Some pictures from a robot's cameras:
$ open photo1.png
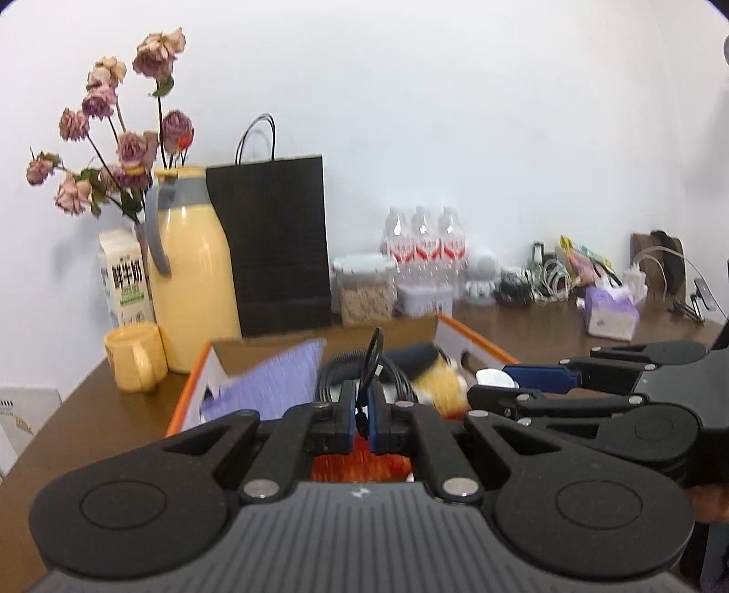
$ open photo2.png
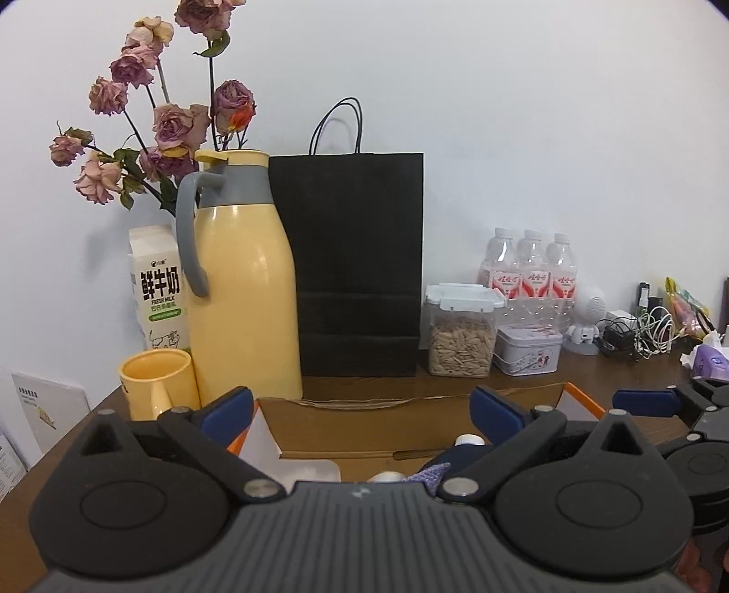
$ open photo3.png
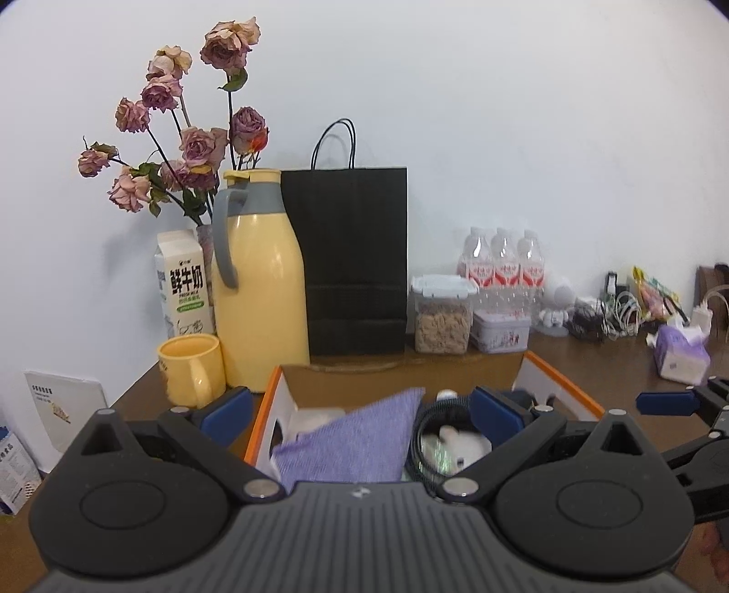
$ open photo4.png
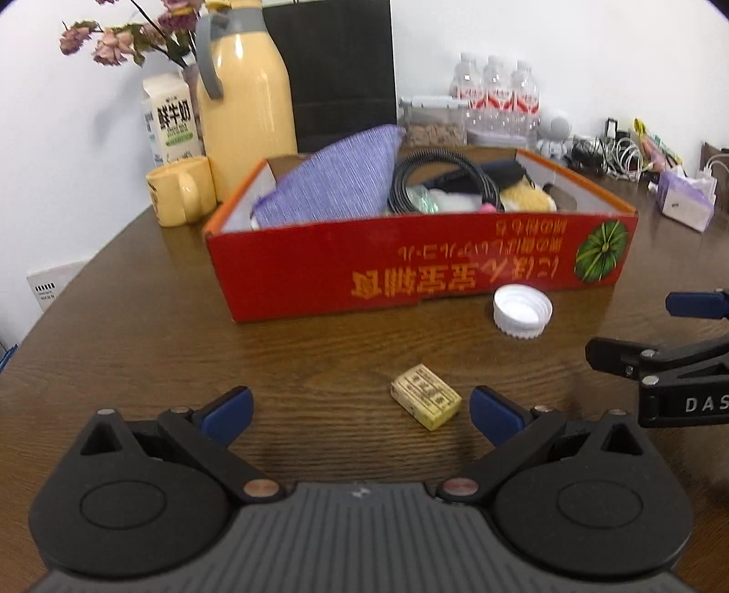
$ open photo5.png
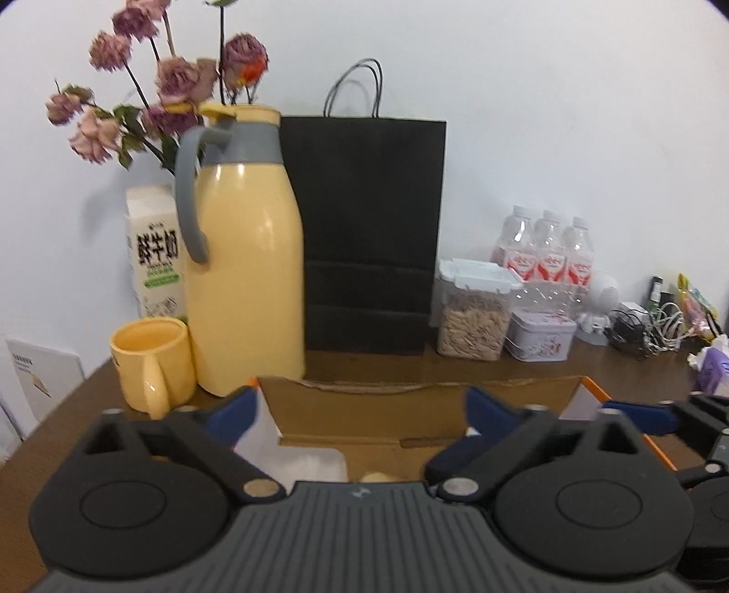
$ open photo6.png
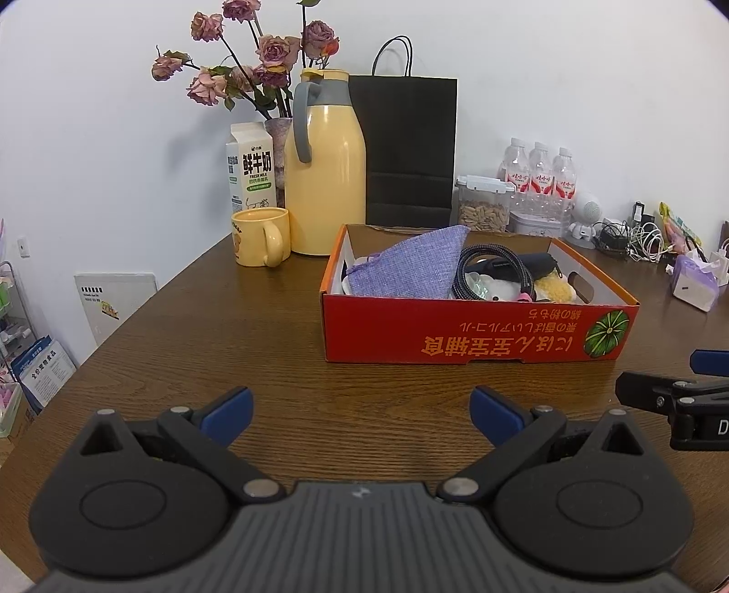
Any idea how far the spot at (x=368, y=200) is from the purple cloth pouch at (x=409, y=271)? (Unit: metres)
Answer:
0.390 metres
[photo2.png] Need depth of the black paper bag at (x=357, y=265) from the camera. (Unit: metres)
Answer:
0.482 metres
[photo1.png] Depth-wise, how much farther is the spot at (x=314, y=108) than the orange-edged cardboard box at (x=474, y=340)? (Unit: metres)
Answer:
0.246 metres
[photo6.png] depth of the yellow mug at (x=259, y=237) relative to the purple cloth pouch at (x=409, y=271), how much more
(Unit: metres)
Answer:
0.179 metres
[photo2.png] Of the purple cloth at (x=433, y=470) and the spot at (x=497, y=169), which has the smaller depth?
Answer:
the purple cloth at (x=433, y=470)
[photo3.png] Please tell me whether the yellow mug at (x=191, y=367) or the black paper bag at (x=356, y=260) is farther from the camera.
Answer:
the black paper bag
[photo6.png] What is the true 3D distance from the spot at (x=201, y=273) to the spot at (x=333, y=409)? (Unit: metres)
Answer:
0.363 metres
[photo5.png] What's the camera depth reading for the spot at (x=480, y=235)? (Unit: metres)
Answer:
0.553 metres
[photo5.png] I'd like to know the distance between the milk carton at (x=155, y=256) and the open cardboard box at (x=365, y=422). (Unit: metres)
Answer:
0.338 metres
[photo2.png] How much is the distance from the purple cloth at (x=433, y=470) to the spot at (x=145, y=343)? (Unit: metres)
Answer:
0.446 metres
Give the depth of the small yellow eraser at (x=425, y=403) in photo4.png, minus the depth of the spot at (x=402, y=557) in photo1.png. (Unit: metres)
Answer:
0.117 metres
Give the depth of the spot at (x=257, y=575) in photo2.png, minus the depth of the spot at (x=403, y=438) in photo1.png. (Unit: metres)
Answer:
-0.055 metres
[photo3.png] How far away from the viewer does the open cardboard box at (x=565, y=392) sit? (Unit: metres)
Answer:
0.329 metres
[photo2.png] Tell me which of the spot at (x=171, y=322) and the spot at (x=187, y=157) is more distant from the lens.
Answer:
the spot at (x=171, y=322)
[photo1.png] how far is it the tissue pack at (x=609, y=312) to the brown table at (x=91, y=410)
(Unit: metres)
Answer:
0.872 metres
